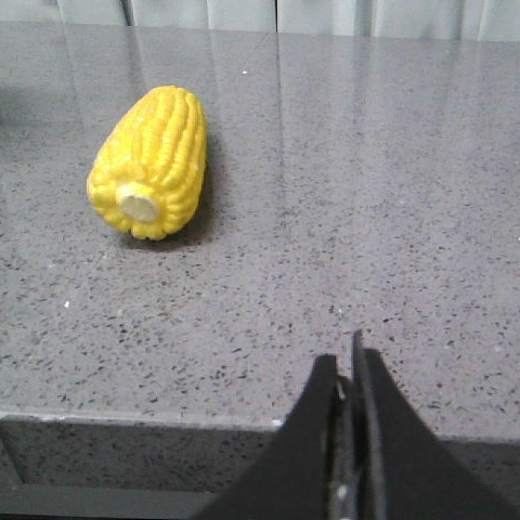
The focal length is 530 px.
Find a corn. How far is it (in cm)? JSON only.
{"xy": [151, 161], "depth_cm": 25.1}
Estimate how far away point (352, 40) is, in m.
0.696
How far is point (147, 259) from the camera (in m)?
0.261
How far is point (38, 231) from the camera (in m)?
0.279
